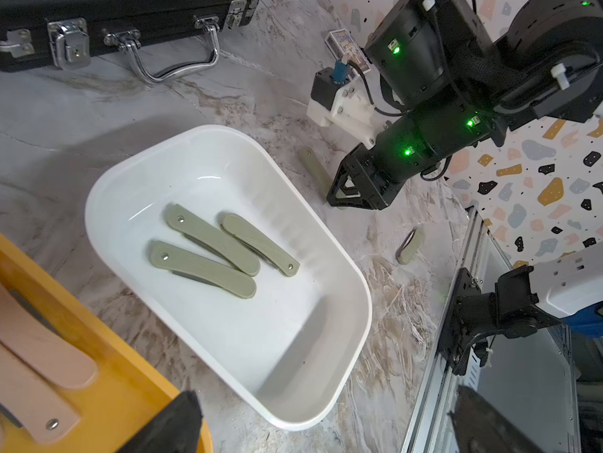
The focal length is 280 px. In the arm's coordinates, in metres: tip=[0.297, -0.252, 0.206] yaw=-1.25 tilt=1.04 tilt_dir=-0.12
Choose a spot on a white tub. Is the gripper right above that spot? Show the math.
White tub: at (280, 342)
Going straight down, the gripper lands at: (194, 390)
Gap right in the image ≈ 0.076 m
Gap up in the image ≈ 0.041 m
Image right, in the arm's axes = (cos(yaw), sin(yaw)) = (cos(-1.25), sin(-1.25)) = (0.315, -0.949)
Image up, in the arm's axes = (-sin(yaw), cos(yaw)) = (0.949, 0.315)
Move = gap right · image right + gap up · image up = 0.076 · (0.315, -0.949) + 0.041 · (0.949, 0.315) = (0.063, -0.059) m
Goal = tip + move = (0.297, -0.252) + (0.063, -0.059) = (0.360, -0.311) m
Length of the move = √(0.063² + (-0.059)²) = 0.086 m
Lined up (within 0.02 m)? 0.086 ≥ 0.02, so no
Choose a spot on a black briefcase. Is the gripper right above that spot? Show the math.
Black briefcase: at (31, 27)
Going straight down, the gripper lands at: (194, 390)
Gap right in the image ≈ -0.165 m
Gap up in the image ≈ 0.226 m
Image right, in the arm's axes = (cos(yaw), sin(yaw)) = (cos(-1.25), sin(-1.25)) = (0.315, -0.949)
Image up, in the arm's axes = (-sin(yaw), cos(yaw)) = (0.949, 0.315)
Move = gap right · image right + gap up · image up = -0.165 · (0.315, -0.949) + 0.226 · (0.949, 0.315) = (0.162, 0.228) m
Goal = tip + move = (0.297, -0.252) + (0.162, 0.228) = (0.459, -0.024) m
Length of the move = √(0.162² + 0.228²) = 0.280 m
Lined up (within 0.02 m)? 0.280 ≥ 0.02, so no
